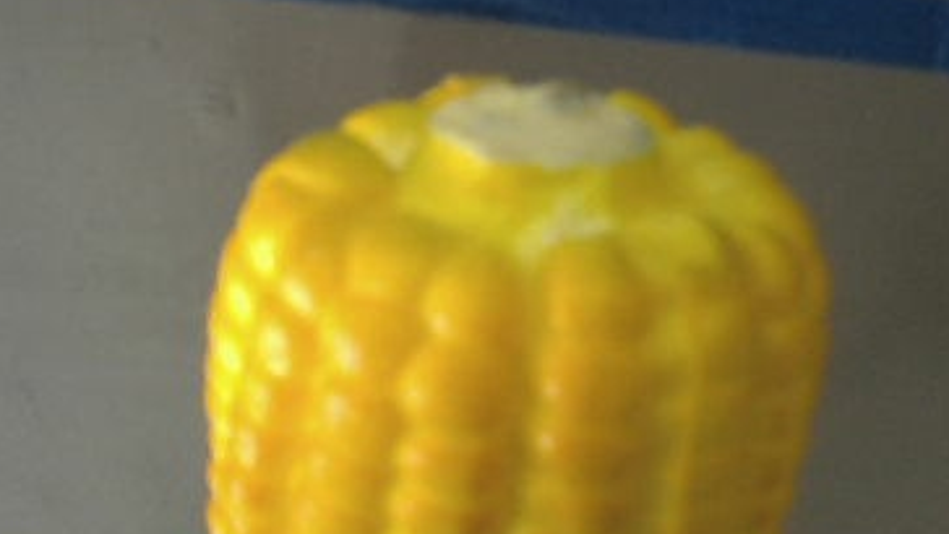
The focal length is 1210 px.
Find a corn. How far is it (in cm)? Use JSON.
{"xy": [517, 355], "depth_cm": 8.5}
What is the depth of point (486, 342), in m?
0.085
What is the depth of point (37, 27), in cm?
15.9
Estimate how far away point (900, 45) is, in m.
0.153
